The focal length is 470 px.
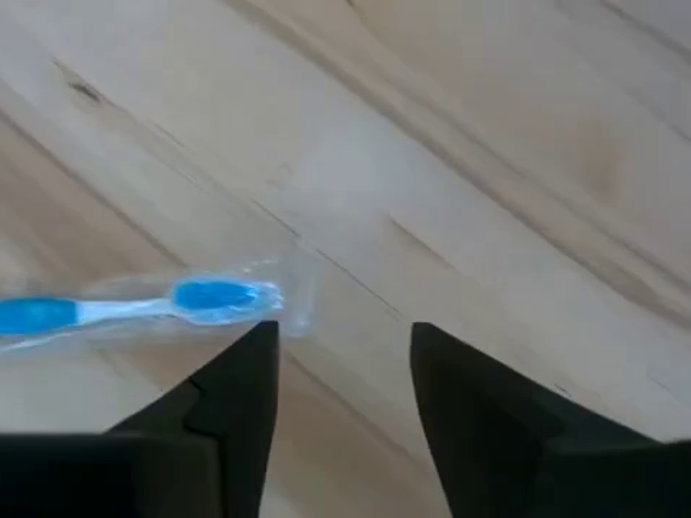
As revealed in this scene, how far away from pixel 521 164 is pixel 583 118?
0.023 meters

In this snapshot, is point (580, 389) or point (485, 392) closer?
point (485, 392)

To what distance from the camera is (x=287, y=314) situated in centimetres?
14.3

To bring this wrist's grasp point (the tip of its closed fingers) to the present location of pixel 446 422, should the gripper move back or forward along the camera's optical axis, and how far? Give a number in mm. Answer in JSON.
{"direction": "back", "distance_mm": 25}

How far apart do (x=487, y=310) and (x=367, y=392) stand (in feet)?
0.142

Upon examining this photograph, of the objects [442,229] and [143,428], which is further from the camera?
[442,229]

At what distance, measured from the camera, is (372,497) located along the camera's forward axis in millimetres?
138

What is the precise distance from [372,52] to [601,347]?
11.3cm

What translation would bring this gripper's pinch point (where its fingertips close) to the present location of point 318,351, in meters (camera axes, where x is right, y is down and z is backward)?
(-0.008, 0.010, -0.032)

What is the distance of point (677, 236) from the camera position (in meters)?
0.144

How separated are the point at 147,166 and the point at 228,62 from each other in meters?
0.044

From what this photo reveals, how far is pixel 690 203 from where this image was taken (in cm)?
14.5

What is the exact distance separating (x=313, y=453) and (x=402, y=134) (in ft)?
0.334

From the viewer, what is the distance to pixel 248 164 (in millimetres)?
148

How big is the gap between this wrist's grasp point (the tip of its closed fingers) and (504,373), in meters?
0.041

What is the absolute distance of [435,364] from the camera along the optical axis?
3.48 inches

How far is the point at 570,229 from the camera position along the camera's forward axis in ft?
0.475

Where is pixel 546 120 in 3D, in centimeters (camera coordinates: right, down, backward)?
(6.1, -4.3, -14.8)

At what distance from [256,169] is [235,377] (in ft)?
0.291

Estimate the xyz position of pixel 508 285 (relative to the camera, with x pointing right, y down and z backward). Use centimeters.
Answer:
(4.8, 0.8, -14.3)

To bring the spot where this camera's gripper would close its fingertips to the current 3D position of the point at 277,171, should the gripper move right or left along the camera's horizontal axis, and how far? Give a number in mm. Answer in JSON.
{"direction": "left", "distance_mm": 22}

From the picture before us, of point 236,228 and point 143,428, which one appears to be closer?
point 143,428

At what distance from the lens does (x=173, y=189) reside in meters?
0.147

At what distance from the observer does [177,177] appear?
148mm

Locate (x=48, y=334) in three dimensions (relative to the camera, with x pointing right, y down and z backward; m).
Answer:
(-0.097, 0.025, -0.143)
